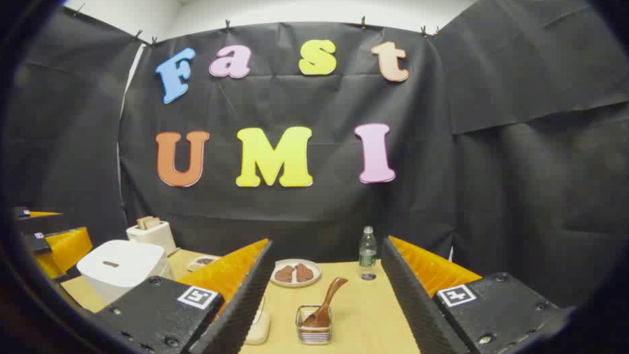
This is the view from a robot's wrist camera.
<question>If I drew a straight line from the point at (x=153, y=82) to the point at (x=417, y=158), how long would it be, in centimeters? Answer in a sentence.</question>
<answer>The vector from the point at (x=153, y=82) to the point at (x=417, y=158) has a length of 157.3cm.</answer>
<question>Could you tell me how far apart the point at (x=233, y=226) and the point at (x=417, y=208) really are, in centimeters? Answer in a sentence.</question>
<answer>The real-world distance between the point at (x=233, y=226) and the point at (x=417, y=208) is approximately 88.6cm.</answer>
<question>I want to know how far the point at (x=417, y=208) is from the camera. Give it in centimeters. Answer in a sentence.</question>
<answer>The depth of the point at (x=417, y=208) is 94.7cm.</answer>
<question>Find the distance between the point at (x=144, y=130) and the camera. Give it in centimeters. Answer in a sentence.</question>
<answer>The point at (x=144, y=130) has a depth from the camera of 90.5cm.</answer>
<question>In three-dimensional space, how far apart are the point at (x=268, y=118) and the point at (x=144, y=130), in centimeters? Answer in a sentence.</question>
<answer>The point at (x=268, y=118) and the point at (x=144, y=130) are 75.1cm apart.</answer>
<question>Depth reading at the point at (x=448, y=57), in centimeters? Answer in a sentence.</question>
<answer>Measured from the camera, the point at (x=448, y=57) is 86.0cm away.</answer>
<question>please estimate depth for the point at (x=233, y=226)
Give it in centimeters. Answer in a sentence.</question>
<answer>The camera is separated from the point at (x=233, y=226) by 95.8cm.</answer>
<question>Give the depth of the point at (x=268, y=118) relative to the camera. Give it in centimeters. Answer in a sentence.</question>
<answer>The point at (x=268, y=118) sits 98.5cm from the camera.</answer>
